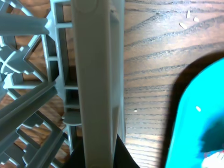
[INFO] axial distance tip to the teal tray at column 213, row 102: 4.5 centimeters
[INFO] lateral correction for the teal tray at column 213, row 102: Right
